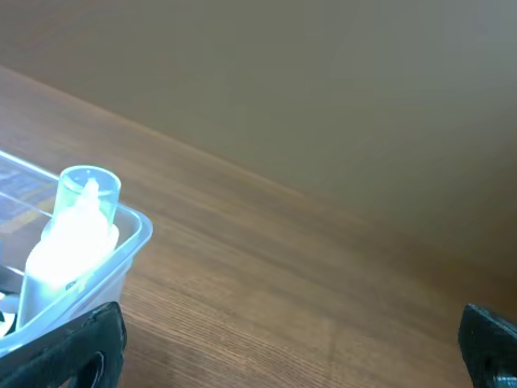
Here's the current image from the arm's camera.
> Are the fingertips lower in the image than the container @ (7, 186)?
yes
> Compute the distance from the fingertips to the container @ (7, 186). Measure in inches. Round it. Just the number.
11
